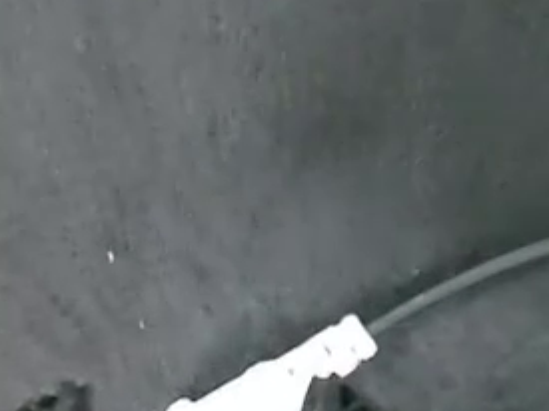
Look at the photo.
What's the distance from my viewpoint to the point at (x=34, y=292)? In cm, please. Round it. 17 centimeters.
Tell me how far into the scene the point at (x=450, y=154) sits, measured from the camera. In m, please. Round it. 0.15 meters.
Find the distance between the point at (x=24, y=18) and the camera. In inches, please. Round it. 6 inches.
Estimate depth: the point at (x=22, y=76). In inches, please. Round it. 6 inches.
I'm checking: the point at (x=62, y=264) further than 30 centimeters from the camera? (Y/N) N.
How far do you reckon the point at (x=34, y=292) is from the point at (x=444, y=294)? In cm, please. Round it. 7 centimeters.
